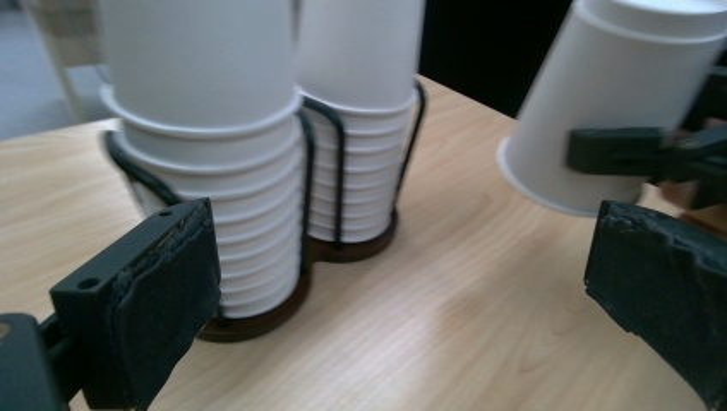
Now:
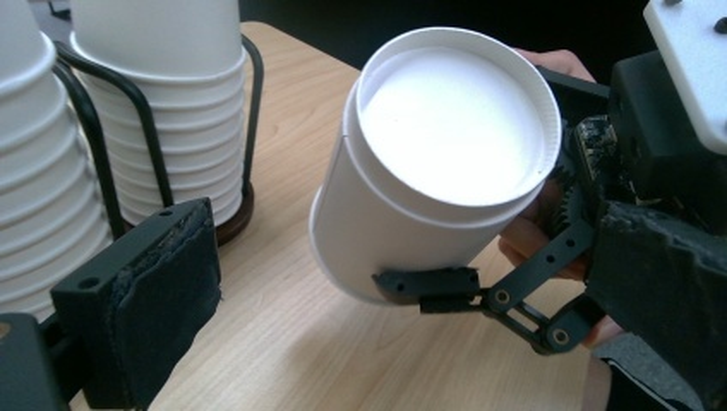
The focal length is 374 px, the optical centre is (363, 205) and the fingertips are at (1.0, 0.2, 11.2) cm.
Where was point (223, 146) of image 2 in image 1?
[388, 169]
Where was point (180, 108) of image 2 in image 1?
[365, 135]
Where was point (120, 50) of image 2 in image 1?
[331, 88]
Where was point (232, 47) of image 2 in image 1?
[409, 86]
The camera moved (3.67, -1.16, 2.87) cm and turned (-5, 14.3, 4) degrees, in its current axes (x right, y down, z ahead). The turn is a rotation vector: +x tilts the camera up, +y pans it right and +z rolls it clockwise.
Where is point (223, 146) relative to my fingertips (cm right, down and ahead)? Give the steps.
In image 1: (388, 169)
Lens distortion: small
Corrected for the turn = (388, 169) rotated by (5, -14.3, -4) degrees = (290, 136)
Parallax in x = 290 - 223 = 67 px
Pixels from centre = 290 - 363 = -73 px
Depth = (focal length * move right - pixels from centre * move ahead) / parallax = (374 * 3.67 - (-73) * 2.87) / 67 = (1372.58 - (-209.51)) / 67 = 1582.09 / 67 = 23.6 cm
Right of the camera = (x - centre x) * depth / focal length = (223 - 363) * 23.6 / 374 = -8.8 cm
Down from the camera = (y - centre y) * depth / focal length = (146 - 205) * 23.6 / 374 = -3.7 cm
From the fingertips = (right, down, depth) - fingertips = (-8.8, -3.7, 23.6) - (1.0, 0.2, 11.2) = (-9.8, -3.9, 12.4) cm
Is that point where the fingertips would close? no
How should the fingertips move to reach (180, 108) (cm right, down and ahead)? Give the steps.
In image 1: (365, 135)
Lens distortion: small
Corrected for the turn = (365, 135) rotated by (5, -14.3, -4) degrees = (262, 101)
Parallax in x = 262 - 180 = 82 px
Pixels from centre = 262 - 363 = -101 px
Depth = (focal length * move right - pixels from centre * move ahead) / parallax = (374 * 3.67 - (-101) * 2.87) / 82 = (1372.58 - (-289.87)) / 82 = 1662.45 / 82 = 20.3 cm
Right of the camera = (x - centre x) * depth / focal length = (180 - 363) * 20.3 / 374 = -9.9 cm
Down from the camera = (y - centre y) * depth / focal length = (108 - 205) * 20.3 / 374 = -5.3 cm
From the fingertips = (right, down, depth) - fingertips = (-9.9, -5.3, 20.3) - (1.0, 0.2, 11.2) = (-10.9, -5.5, 9.1) cm
Is that point where the fingertips would close? no
